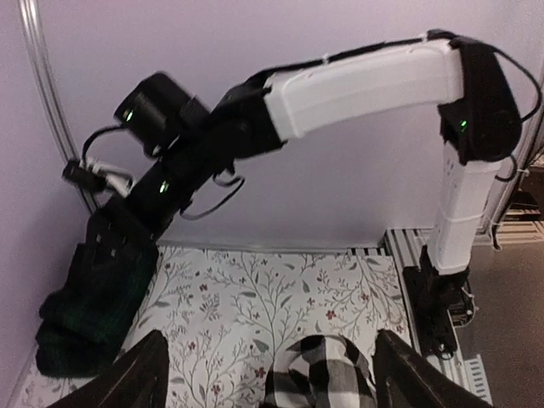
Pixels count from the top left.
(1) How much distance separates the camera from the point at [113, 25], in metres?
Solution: It's 0.400 m away.
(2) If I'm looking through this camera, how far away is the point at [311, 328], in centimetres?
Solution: 46.3 cm.
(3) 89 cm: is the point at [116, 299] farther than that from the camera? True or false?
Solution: false
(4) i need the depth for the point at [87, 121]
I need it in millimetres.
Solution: Depth: 525 mm.
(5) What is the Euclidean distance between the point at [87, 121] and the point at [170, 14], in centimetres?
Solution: Roughly 29.8 cm in a straight line.
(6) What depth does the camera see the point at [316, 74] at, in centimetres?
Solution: I'd say 21.8 cm.
